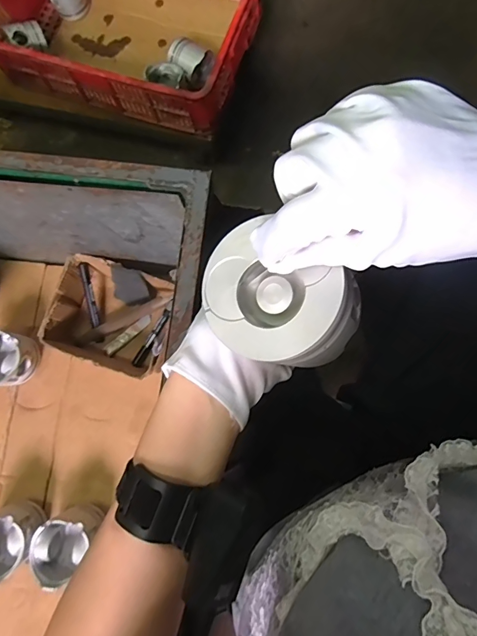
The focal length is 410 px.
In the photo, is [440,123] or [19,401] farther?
[19,401]

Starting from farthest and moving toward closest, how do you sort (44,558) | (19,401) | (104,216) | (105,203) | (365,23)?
(365,23)
(19,401)
(44,558)
(104,216)
(105,203)

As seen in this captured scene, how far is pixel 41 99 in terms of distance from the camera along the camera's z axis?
105.5 centimetres

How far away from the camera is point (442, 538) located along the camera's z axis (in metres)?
0.19

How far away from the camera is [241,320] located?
253 mm

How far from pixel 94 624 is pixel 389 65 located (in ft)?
5.03

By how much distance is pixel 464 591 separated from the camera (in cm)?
16.7

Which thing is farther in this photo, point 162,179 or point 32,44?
point 32,44

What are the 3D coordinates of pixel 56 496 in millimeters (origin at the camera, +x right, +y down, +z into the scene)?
(-313, 305, 736)

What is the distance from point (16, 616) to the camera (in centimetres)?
70.9

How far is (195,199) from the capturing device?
16.77 inches

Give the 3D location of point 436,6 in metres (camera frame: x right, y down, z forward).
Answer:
(0.622, -0.979, 1.194)

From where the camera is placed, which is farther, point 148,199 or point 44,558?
point 44,558

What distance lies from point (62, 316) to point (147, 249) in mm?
201

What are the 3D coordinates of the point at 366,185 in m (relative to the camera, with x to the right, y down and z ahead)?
(0.053, -0.055, 0.164)

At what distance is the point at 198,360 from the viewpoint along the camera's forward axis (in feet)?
0.92

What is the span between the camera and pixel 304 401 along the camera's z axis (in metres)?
0.51

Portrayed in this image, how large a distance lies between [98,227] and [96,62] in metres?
0.71

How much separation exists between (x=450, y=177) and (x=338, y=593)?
7.63 inches

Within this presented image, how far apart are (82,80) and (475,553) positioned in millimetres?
1107

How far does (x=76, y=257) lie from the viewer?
72.3 cm

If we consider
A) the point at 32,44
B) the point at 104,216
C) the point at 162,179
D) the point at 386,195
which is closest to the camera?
the point at 386,195

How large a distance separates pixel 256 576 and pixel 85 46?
1.22m
